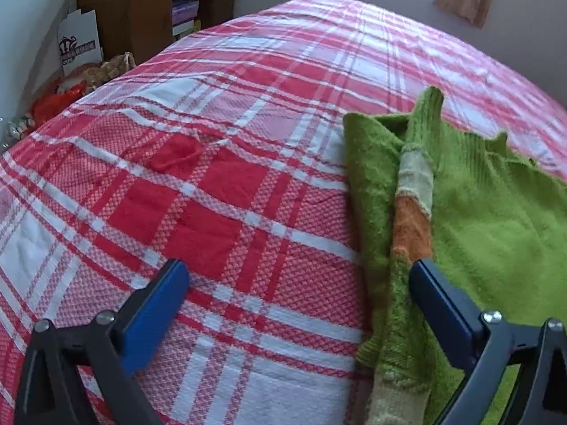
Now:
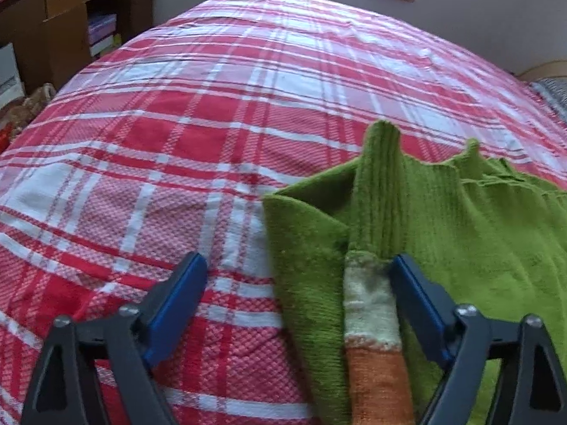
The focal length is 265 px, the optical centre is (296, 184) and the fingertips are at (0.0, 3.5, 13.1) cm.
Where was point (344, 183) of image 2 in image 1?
[402, 123]
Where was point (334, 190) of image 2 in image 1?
[395, 126]
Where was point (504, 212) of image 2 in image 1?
[521, 184]
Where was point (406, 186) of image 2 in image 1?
[442, 132]
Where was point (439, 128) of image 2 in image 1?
[478, 122]
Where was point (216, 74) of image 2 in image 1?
[309, 52]
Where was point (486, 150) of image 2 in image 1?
[517, 150]
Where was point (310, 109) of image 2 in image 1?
[378, 87]
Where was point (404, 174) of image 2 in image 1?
[442, 130]
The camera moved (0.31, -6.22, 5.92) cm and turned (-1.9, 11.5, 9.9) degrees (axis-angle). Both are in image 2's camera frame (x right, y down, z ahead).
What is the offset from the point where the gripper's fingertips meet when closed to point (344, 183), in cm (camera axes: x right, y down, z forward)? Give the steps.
Match in image 1: (402, 123)
Lens distortion: too large to triangulate
Estimated depth ≈ 13.9 cm
Right of the camera = (x − centre x) × depth ÷ focal length = (344 − 296) × 13.9 ÷ 265 = 2.5 cm
Down from the camera = (y − centre y) × depth ÷ focal length = (183 − 184) × 13.9 ÷ 265 = -0.1 cm
From the fingertips = (right, down, depth) − fingertips = (2.5, -0.1, 13.9) − (0.0, 3.5, 13.1) = (2.5, -3.6, 0.8) cm
Would the fingertips close on that exact spot? no
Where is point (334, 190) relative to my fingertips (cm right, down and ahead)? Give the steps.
Match in image 1: (395, 126)
Lens distortion: too large to triangulate
Estimated depth ≈ 13.7 cm
Right of the camera = (x − centre x) × depth ÷ focal length = (334 − 296) × 13.7 ÷ 265 = 2.0 cm
Down from the camera = (y − centre y) × depth ÷ focal length = (190 − 184) × 13.7 ÷ 265 = 0.3 cm
From the fingertips = (right, down, depth) − fingertips = (2.0, 0.3, 13.7) − (0.0, 3.5, 13.1) = (2.0, -3.2, 0.6) cm
Would the fingertips close on that exact spot? no
